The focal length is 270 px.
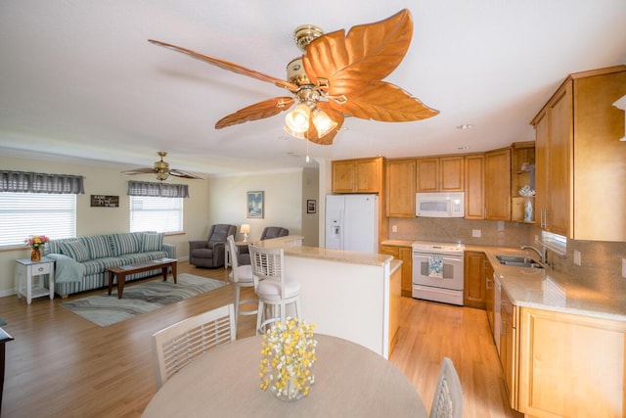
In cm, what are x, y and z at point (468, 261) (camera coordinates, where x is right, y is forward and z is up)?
(229, 393, -78)

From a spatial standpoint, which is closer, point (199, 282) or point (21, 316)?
point (21, 316)

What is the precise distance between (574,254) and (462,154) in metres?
2.21

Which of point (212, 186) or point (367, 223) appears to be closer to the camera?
point (367, 223)

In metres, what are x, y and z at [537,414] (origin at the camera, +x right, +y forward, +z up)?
(1.47, 1.75, -1.35)

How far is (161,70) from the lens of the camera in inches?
68.5

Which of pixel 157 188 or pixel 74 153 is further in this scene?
pixel 157 188

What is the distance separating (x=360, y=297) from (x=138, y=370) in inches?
86.0

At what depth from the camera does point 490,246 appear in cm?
424

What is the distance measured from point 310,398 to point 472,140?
11.4ft

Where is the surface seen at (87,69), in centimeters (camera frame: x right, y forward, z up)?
(-147, 173, 90)

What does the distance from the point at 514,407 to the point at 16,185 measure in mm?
6971

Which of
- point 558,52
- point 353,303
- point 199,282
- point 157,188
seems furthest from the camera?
point 157,188

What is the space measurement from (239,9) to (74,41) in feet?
3.26

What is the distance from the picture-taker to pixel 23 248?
4531 mm

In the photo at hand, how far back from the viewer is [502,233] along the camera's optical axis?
4.19 meters

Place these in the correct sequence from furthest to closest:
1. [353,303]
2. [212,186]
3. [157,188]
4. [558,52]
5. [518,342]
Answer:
1. [212,186]
2. [157,188]
3. [353,303]
4. [518,342]
5. [558,52]

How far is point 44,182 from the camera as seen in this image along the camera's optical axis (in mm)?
4660

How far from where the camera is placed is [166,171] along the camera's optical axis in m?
4.12

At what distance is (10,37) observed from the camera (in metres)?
1.39

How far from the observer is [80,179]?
5109 millimetres

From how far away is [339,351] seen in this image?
55.3 inches

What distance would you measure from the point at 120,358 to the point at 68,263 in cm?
264
